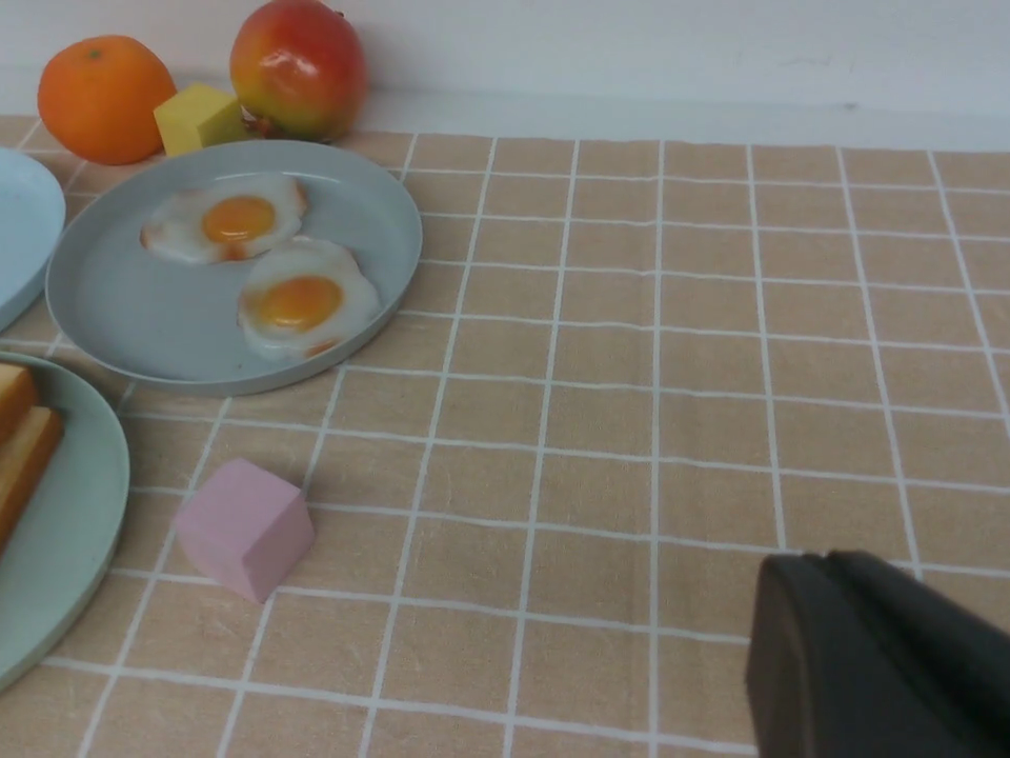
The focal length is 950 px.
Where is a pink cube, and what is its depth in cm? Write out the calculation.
Location: (243, 519)
Opposite edges: (206, 574), (283, 480)
Apparent size = √((283 − 206)² + (574 − 480)²) = 122 px
Actual size ≈ 4.7 cm
Depth = focal length × actual size / apparent size = 950 × 4.7 / 122 = 36.6 cm
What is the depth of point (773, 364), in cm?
42.8
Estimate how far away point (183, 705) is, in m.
0.34
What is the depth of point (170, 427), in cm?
42.6
